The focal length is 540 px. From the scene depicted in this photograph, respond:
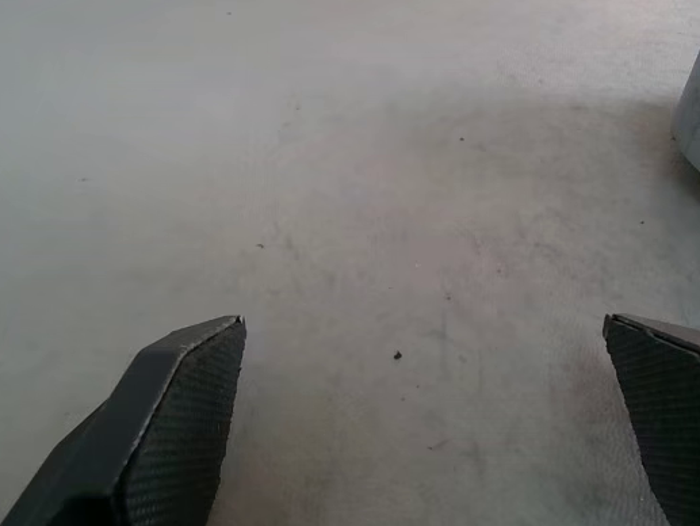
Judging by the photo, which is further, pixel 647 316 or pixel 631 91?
pixel 631 91

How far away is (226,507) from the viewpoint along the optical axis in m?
0.08

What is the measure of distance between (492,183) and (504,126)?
0.03m

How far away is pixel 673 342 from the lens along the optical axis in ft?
0.26

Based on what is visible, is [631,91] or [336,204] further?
[631,91]

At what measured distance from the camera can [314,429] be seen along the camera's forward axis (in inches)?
3.47

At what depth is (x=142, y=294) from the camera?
0.367ft

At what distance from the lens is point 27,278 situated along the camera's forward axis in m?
0.12

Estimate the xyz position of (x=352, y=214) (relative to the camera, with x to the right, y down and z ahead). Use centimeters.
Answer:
(0.1, -1.2, 12.9)

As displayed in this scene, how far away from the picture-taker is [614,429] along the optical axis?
84mm

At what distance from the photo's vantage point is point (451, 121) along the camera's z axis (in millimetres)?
158

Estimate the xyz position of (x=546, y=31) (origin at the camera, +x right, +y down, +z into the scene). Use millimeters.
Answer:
(74, -88, 201)

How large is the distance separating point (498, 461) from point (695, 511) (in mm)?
27

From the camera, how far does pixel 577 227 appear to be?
0.12 meters

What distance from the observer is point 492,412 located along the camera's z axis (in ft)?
0.29

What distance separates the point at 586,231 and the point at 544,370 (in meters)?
0.04

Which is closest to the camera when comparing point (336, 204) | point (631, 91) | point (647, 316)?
point (647, 316)

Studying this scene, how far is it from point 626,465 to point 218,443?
0.06 meters

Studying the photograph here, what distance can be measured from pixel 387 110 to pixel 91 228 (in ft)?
0.29

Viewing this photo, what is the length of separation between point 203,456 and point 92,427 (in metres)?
0.02

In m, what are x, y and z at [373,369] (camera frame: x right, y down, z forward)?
(0.004, 0.020, 0.097)

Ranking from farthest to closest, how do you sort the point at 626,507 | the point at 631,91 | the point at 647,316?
the point at 631,91
the point at 647,316
the point at 626,507

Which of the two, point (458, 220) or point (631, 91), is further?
point (631, 91)
